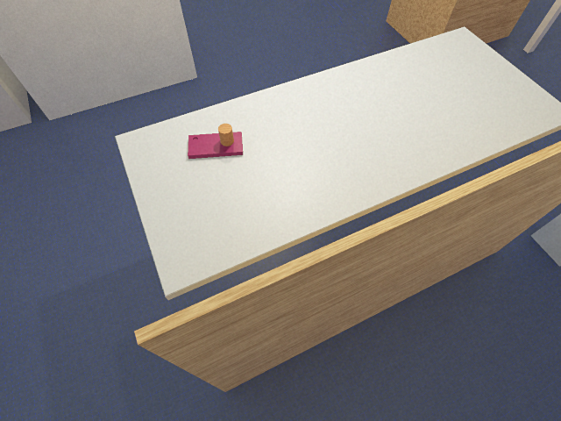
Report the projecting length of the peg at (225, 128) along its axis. approx. 5cm
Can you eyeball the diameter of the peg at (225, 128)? approx. 4cm
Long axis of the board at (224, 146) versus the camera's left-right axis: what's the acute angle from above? approx. 6 deg
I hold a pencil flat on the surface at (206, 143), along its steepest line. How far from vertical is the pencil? approx. 90 deg
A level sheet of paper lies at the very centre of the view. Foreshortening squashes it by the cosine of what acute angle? approx. 31 deg
